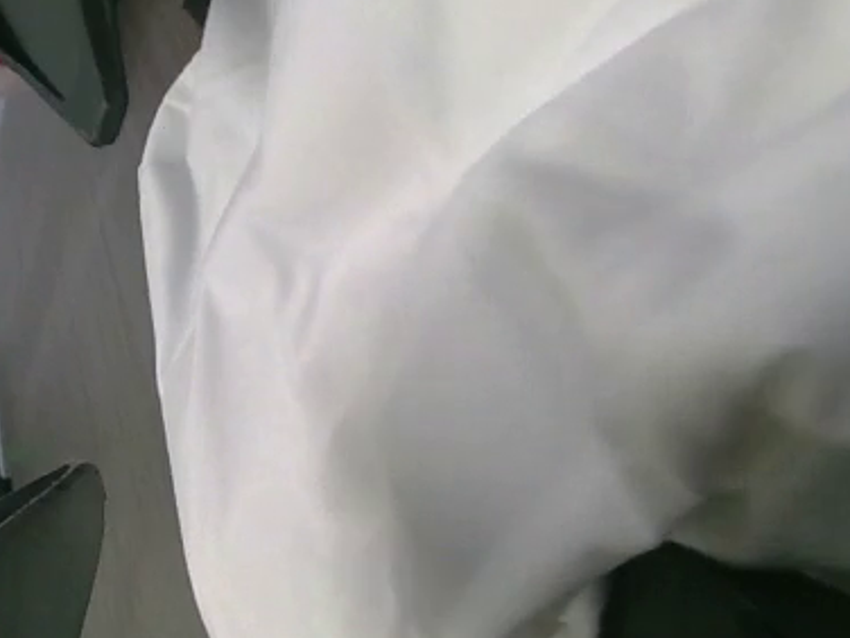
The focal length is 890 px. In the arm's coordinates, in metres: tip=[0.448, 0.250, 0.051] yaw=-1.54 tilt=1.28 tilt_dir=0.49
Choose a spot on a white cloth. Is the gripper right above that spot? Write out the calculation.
White cloth: pixel (604, 186)
Where the gripper would land: (340, 486)
Gap right in the picture ≈ 0.057 m
Gap up in the picture ≈ 0.035 m
Picture right, in the arm's axes = (cos(yaw), sin(yaw)) = (cos(-1.54), sin(-1.54)) = (0.031, -1.000)
Picture up, in the arm's axes = (-sin(yaw), cos(yaw)) = (1.000, 0.031)
Move = gap right × picture right + gap up × picture up = 0.057 × (0.031, -1.000) + 0.035 × (1.000, 0.031) = (0.037, -0.056) m
Goal = tip + move = (0.448, 0.250) + (0.037, -0.056) = (0.485, 0.194) m
Length of the move = √(0.037² + (-0.056)²) = 0.067 m
Lined up (within 0.02 m)? 0.067 ≥ 0.02, so no
